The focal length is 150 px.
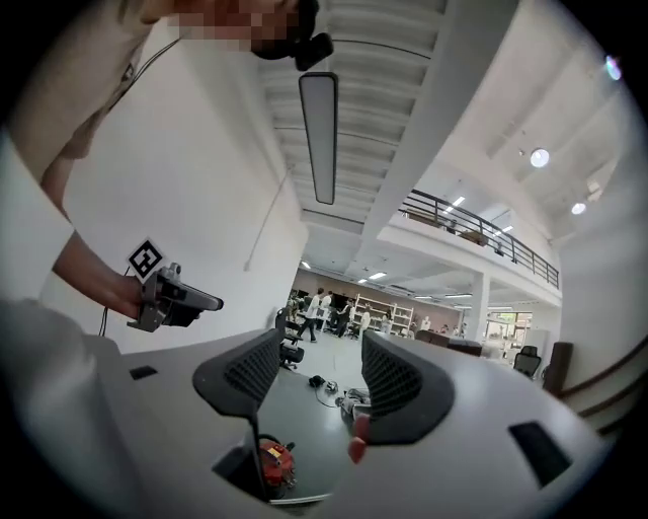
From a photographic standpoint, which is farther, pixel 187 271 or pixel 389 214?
pixel 389 214

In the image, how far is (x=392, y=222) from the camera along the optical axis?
94.04 inches

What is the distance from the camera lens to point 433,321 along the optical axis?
4197mm

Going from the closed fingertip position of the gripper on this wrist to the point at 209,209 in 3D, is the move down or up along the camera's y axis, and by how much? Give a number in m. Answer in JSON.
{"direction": "up", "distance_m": 0.375}

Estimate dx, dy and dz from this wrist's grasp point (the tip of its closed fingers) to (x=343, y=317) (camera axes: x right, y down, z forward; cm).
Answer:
(67.5, 200.9, 491.3)

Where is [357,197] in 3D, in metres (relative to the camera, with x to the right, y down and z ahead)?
(0.452, -0.818, 1.945)

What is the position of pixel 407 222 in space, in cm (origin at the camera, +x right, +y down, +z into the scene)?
(141.7, -60.3, 237.5)

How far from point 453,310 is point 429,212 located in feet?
12.096

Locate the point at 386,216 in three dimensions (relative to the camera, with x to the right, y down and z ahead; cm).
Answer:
(76.1, -51.0, 176.3)

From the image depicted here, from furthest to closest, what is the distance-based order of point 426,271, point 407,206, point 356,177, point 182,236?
point 426,271, point 407,206, point 356,177, point 182,236

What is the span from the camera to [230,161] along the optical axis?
0.872m

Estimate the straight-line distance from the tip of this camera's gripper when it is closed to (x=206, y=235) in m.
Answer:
1.132

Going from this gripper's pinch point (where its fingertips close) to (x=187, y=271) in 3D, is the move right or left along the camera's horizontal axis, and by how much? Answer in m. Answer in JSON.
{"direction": "left", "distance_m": 0.868}

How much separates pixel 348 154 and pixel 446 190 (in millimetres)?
3036

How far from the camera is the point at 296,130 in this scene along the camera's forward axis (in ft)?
3.870

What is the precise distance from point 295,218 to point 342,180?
1.104 metres

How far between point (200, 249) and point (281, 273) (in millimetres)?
1756

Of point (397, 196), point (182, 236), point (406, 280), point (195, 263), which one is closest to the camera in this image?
point (182, 236)

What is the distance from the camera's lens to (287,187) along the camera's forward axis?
6.179ft

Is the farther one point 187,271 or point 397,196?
point 397,196

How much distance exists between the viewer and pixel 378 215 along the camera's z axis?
1.891m

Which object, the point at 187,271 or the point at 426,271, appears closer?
the point at 187,271

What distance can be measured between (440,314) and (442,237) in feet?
11.399

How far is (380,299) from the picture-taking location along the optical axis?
4.966 m

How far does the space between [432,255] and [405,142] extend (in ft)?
6.679

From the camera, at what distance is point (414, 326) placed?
4.490 meters

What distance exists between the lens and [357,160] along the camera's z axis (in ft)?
4.479
